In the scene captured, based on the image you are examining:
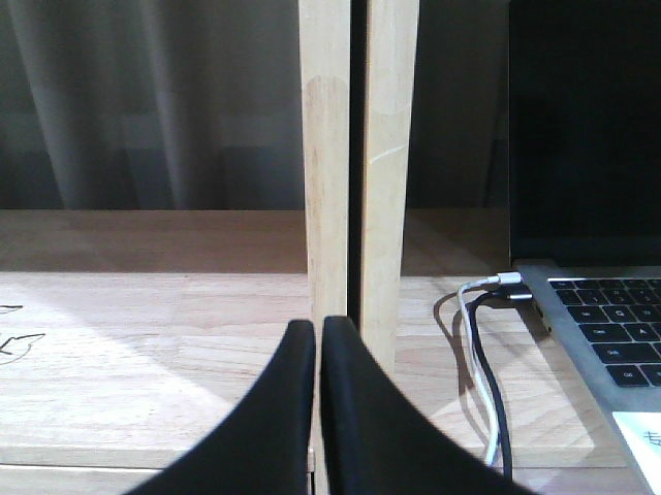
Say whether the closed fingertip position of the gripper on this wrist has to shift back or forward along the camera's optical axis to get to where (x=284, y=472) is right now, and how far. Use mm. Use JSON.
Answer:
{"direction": "back", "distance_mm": 59}

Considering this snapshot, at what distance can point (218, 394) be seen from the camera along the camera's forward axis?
0.316 m

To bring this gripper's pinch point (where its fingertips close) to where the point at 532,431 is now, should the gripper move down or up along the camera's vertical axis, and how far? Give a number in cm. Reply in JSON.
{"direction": "down", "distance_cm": 8.6}

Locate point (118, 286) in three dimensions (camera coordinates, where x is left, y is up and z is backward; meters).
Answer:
(0.166, -0.049, -0.423)

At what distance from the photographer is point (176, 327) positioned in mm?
374

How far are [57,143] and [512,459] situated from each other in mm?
558

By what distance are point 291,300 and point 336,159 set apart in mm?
218

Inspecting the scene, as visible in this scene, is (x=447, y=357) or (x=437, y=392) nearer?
(x=437, y=392)

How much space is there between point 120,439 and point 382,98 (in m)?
0.236

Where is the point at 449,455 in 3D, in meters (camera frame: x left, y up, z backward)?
(-0.017, -0.030, -0.067)

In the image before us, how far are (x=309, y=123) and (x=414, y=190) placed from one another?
435mm

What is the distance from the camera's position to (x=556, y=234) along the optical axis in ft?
1.381

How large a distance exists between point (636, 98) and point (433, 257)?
0.204 meters

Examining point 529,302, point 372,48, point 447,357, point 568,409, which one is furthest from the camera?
point 529,302

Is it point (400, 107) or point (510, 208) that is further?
point (510, 208)

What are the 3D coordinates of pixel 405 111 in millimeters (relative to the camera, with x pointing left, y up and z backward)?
(-33, 45, -198)

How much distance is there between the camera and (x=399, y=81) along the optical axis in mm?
192

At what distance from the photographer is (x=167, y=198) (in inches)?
25.22

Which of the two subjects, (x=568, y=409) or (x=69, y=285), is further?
(x=69, y=285)

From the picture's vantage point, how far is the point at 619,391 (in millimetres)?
299

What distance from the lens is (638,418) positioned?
0.924 feet

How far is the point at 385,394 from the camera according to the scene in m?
0.084

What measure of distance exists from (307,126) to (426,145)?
0.421 meters

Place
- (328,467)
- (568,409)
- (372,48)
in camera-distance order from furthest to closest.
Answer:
(568,409) → (372,48) → (328,467)

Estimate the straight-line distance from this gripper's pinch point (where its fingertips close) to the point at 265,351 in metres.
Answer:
0.239

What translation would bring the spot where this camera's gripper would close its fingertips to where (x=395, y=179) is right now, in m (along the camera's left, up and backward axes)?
(-0.031, 0.050, -0.090)

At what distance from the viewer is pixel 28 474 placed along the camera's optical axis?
11.61 inches
